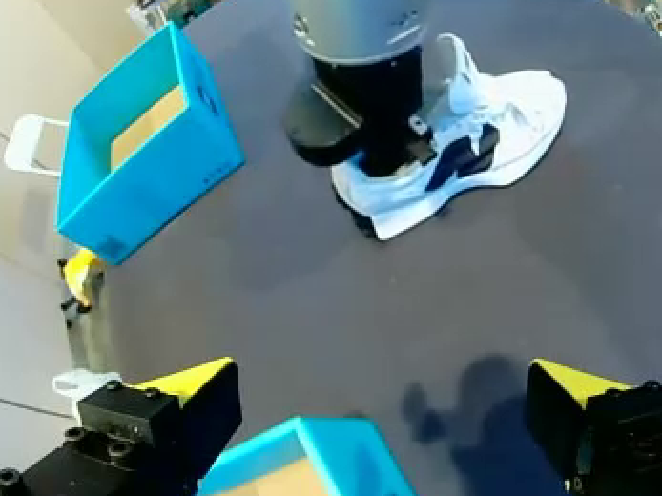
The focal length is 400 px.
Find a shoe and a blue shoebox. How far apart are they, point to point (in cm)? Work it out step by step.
Shoe: pixel (496, 126), depth ≈ 40.5 cm
Blue shoebox: pixel (153, 145), depth ≈ 47.6 cm
Difference in the image plane ≈ 43.0 cm
Depth difference = 47.6 - 40.5 = 7.1 cm
Total distance = sqrt(difference in the image plane^2 + depth difference^2) = sqrt(43.0^2 + 7.1^2) = 43.6 cm
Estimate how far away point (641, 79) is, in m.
0.452
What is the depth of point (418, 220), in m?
0.447
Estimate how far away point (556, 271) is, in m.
0.382
